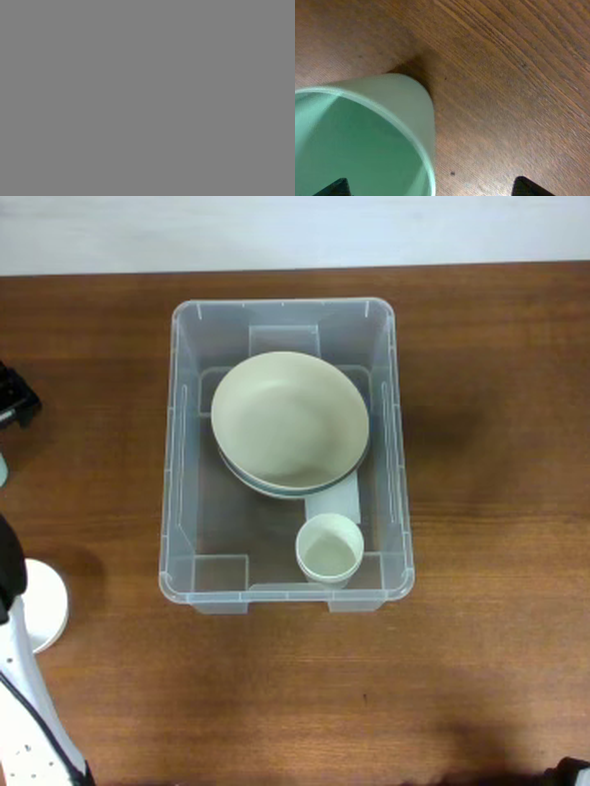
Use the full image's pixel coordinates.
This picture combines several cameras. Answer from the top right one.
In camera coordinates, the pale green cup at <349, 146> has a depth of 14.1 cm.
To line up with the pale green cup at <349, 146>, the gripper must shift left.
